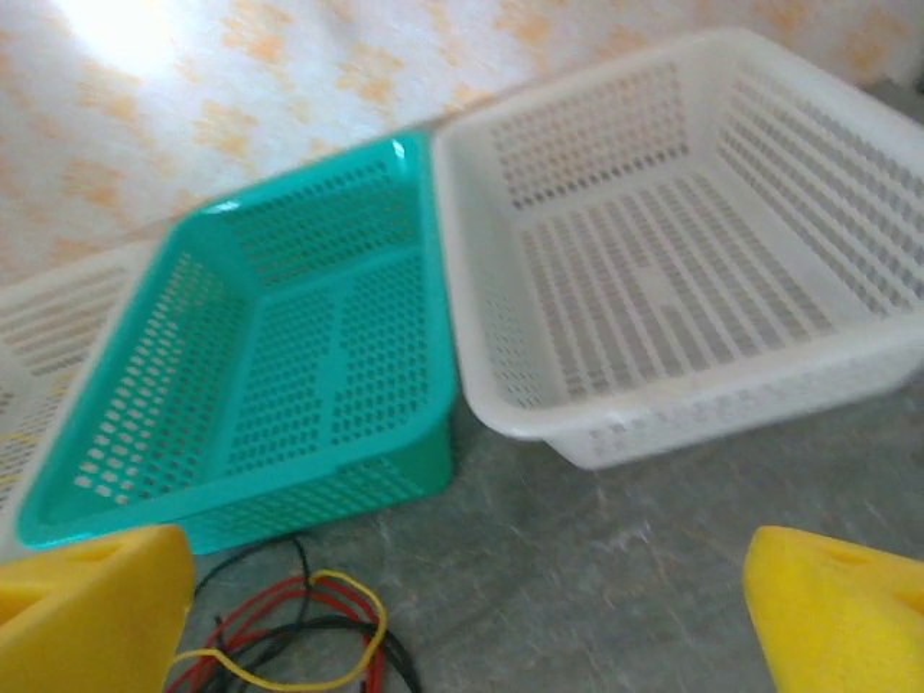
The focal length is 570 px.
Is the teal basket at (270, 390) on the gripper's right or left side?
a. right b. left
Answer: b
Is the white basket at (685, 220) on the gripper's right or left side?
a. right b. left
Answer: a
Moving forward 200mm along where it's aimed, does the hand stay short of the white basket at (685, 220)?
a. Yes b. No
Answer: a
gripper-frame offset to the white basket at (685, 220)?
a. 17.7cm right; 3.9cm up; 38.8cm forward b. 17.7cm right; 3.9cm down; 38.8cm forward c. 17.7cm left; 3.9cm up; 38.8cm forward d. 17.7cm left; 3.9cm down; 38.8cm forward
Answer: b
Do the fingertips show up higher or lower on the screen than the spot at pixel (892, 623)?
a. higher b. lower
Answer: a
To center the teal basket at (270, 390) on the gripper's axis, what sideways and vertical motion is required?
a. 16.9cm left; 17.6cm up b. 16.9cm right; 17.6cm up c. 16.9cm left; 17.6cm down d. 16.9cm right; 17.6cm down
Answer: c
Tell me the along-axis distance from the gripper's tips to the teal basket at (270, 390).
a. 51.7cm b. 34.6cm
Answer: b
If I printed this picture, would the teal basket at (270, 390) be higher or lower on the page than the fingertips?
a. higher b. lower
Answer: a
